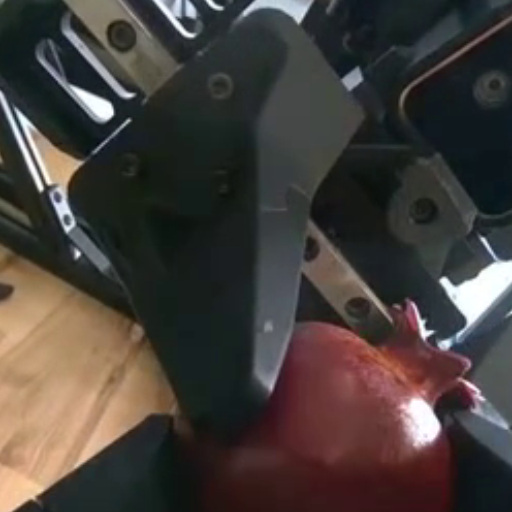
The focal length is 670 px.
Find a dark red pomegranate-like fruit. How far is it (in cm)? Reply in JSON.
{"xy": [314, 500], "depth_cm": 8.3}
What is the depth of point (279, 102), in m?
0.12
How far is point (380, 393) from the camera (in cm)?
9.0
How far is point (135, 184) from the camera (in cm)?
13.4
